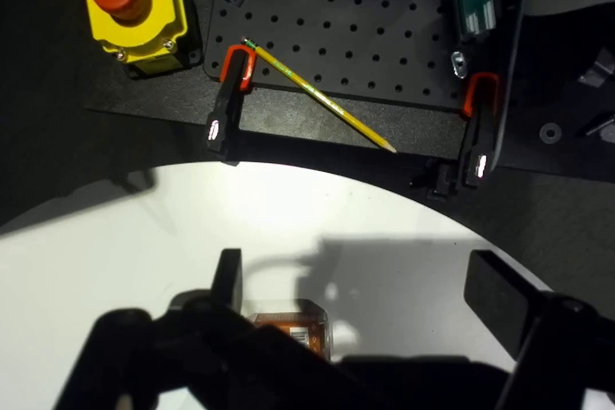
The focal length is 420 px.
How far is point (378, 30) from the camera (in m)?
0.380
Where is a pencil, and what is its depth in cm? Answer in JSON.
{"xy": [314, 93], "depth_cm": 38.6}
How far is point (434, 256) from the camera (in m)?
0.435
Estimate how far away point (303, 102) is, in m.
0.402
